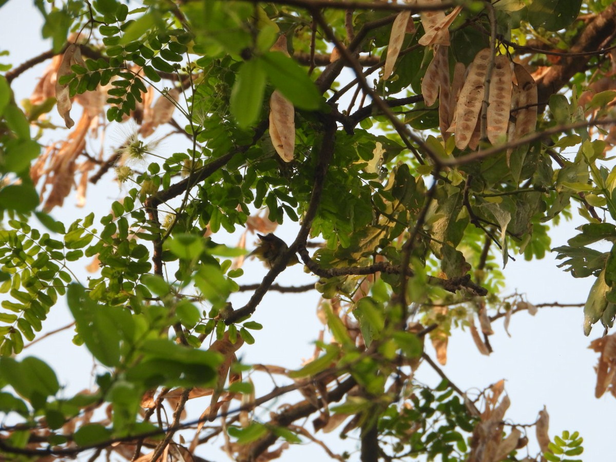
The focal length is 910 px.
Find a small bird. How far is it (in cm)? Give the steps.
Position in the image: (272, 250)
Endpoints: (257, 245), (299, 261)
Size in pixels = √((299 - 257)² + (261 - 245)²) = 45 px
Actual size ≈ 8.9 cm
Distance = focal length × actual size / size in pixels = 910 × 8.9 / 45 = 180.0 cm
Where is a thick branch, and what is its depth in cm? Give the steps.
Position in the image: (302, 231)
Endpoints: (230, 323), (335, 127)
Size in pixels = √((335 - 230)² + (323 - 127)²) = 222 px
Actual size ≈ 39.4 cm
Distance = focal length × actual size / size in pixels = 910 × 39.4 / 222 = 161.5 cm
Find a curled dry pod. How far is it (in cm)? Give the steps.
Position in the image: (471, 98)
Endpoints: (459, 148), (484, 48)
Size in pixels = √((484 - 459)² + (148 - 48)²) = 103 px
Actual size ≈ 17.2 cm
Distance = focal length × actual size / size in pixels = 910 × 17.2 / 103 = 152.0 cm
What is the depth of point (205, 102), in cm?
167.3
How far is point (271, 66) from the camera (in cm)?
104.1
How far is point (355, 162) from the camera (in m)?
1.759
